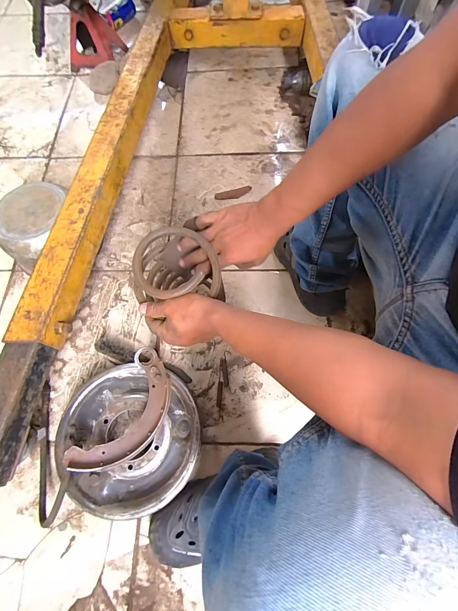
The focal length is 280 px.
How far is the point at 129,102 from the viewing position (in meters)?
0.720

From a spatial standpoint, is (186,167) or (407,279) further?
(186,167)

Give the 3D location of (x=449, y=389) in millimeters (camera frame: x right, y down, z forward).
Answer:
(151, 58, 196)

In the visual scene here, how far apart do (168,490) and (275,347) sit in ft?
1.344

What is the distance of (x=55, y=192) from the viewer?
66.3 centimetres

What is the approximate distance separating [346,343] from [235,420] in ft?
1.356

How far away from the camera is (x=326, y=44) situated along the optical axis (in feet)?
2.549

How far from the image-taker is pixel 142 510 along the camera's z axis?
1.665ft

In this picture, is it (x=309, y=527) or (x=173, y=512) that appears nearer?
(x=309, y=527)

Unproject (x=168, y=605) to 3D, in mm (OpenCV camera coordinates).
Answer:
(-105, 522, 495)

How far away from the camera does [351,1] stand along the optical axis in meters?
1.120

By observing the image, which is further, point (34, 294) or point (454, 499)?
point (34, 294)

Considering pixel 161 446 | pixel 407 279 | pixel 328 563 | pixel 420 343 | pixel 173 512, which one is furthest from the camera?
pixel 161 446

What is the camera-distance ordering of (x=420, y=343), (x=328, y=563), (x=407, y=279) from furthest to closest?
(x=407, y=279)
(x=420, y=343)
(x=328, y=563)

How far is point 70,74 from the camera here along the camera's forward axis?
1022 millimetres

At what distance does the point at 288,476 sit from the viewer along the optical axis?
207 mm

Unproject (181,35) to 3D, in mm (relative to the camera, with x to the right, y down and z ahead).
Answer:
(-145, -822, 866)

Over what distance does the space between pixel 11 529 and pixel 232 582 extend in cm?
60.0

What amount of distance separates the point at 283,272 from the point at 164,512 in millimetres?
559

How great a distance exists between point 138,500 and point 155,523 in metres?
0.050

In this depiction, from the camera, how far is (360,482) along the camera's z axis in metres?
0.186

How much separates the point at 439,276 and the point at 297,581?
31.7 cm

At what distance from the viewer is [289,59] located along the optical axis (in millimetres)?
1038
